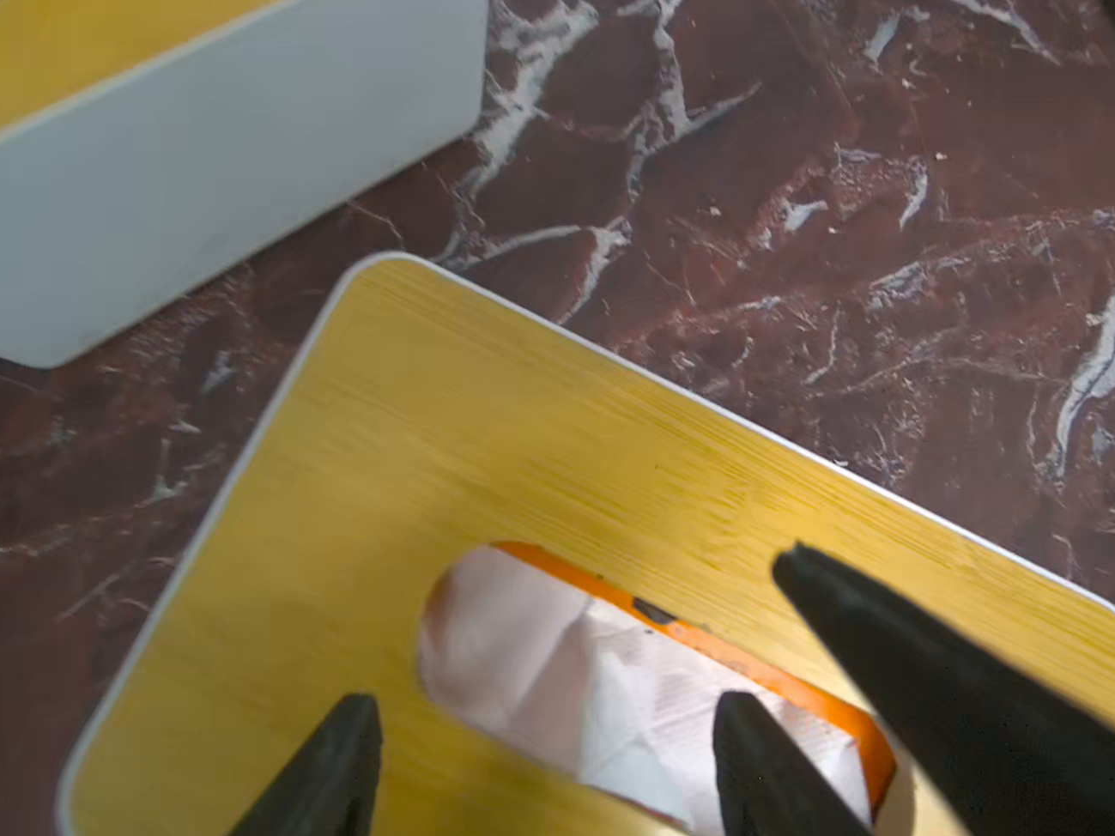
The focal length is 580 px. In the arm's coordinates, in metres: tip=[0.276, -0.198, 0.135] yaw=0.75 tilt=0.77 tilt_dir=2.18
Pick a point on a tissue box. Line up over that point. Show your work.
Tissue box: pixel (4, 167)
Going straight down, the gripper lands at: (523, 681)
Offset right in the picture ≈ -0.128 m
Offset up in the picture ≈ 0.110 m
Picture right, in the arm's axes = (cos(yaw), sin(yaw)) = (cos(0.75), sin(0.75)) = (0.732, 0.682)
Picture up, in the arm's axes = (-sin(yaw), cos(yaw)) = (-0.682, 0.732)
Move = offset right · picture right + offset up · picture up = -0.128 · (0.732, 0.682) + 0.110 · (-0.682, 0.732) = (-0.169, -0.007) m
Target = tip + move = (0.276, -0.198) + (-0.169, -0.007) = (0.107, -0.205) m
Length of the move = √((-0.169)² + (-0.007)²) = 0.169 m
Lined up already (within 0.02 m)? 0.169 ≥ 0.02, so no
